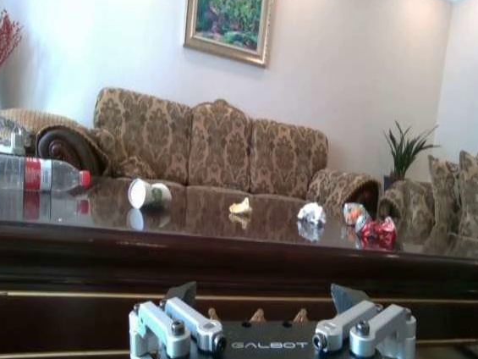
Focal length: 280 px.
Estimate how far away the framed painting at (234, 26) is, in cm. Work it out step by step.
True span ≈ 78.7 cm
Edges: (186, 23), (269, 29)
Span in the image = sqrt((269 - 186)^2 + (29 - 23)^2) = 83 px
Distance = focal length * true span / span in the image = 280 * 78.7 / 83 = 265.5 cm
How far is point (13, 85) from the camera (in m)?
2.217
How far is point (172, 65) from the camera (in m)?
2.507
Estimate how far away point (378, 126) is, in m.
3.078
